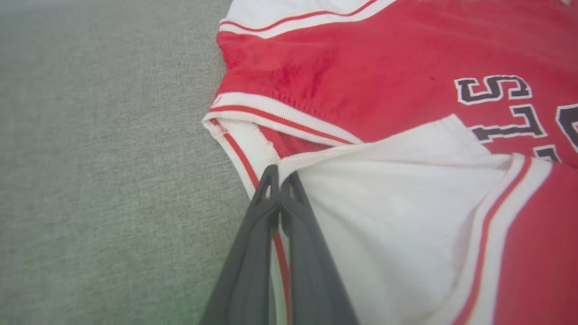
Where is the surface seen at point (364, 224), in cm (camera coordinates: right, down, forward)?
(3.6, 3.3, 10.6)

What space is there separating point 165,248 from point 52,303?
0.174 feet

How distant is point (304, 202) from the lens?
0.09m

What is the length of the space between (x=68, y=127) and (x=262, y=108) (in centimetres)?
11.8

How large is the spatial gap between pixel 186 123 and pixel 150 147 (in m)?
0.02

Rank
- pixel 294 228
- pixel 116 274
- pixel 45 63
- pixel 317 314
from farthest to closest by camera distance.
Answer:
1. pixel 45 63
2. pixel 116 274
3. pixel 294 228
4. pixel 317 314

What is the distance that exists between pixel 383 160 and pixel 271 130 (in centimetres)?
6.5

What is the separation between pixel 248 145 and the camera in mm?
122

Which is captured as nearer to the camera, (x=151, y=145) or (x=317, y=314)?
(x=317, y=314)

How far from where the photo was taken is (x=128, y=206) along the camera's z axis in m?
0.11

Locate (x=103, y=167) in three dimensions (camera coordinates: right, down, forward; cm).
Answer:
(-10.1, 0.6, 11.6)

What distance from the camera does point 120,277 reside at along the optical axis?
9.5 centimetres

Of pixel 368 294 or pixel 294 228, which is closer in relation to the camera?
pixel 294 228

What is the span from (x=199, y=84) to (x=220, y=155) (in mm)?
56

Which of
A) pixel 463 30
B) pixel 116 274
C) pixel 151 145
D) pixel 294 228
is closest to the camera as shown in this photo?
pixel 294 228

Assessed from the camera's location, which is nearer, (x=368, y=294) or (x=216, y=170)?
(x=368, y=294)

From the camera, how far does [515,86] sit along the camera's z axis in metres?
0.16

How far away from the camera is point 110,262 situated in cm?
9.7

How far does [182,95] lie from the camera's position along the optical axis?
140mm

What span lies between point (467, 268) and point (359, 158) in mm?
72

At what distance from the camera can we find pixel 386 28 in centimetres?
17.2

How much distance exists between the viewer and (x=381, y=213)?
10.9 centimetres

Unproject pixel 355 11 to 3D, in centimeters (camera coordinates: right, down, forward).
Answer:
(5.4, -11.6, 17.6)
